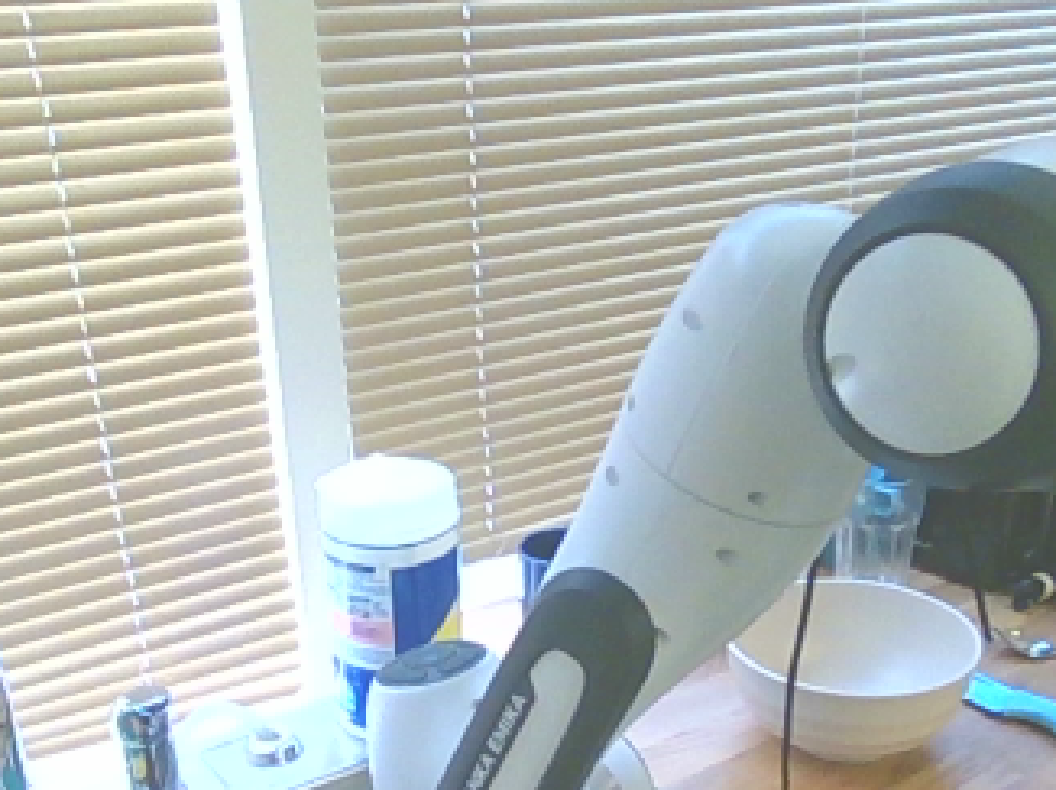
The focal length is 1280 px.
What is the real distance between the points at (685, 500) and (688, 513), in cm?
0.6
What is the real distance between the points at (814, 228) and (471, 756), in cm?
28.0
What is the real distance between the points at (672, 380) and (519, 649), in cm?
13.8
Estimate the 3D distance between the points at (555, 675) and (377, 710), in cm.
19.9
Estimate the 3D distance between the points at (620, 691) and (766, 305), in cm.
17.4
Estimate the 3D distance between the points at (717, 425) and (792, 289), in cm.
6.1
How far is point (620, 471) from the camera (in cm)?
56.6
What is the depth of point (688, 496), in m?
0.541
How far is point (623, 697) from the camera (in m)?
0.561
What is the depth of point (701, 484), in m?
0.535
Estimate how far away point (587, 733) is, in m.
0.569
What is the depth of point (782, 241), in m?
0.501
